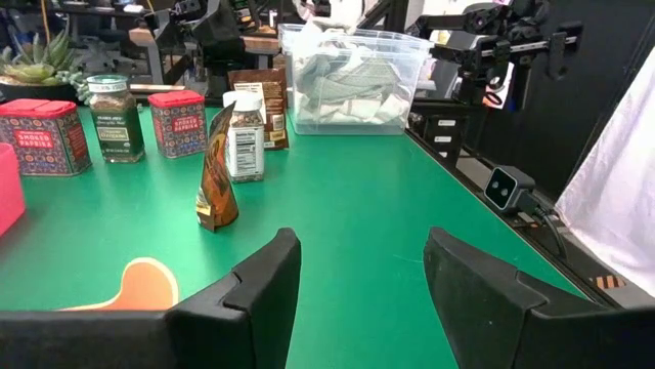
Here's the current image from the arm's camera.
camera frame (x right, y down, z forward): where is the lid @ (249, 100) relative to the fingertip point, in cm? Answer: (-10.5, -11.9, 27.6)
